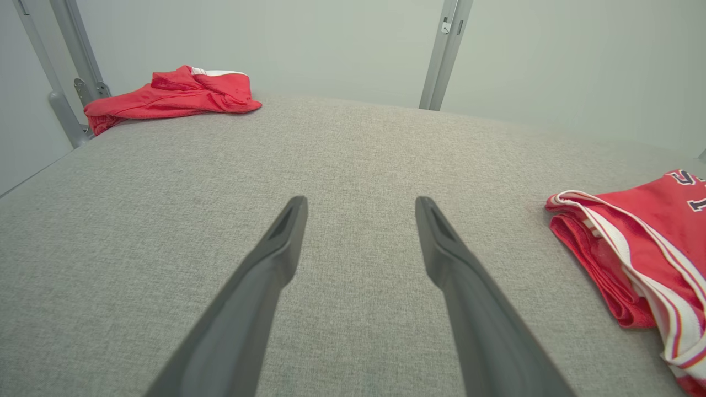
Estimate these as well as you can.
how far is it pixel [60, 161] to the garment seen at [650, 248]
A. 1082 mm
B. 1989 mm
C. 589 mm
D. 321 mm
C
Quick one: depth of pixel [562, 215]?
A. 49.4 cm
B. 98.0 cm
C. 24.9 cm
C
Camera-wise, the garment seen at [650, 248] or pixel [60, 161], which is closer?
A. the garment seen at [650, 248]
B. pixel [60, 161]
A
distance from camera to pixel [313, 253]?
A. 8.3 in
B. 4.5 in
A
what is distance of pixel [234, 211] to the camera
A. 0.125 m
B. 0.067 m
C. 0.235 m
C
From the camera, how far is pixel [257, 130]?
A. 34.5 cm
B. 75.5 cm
A
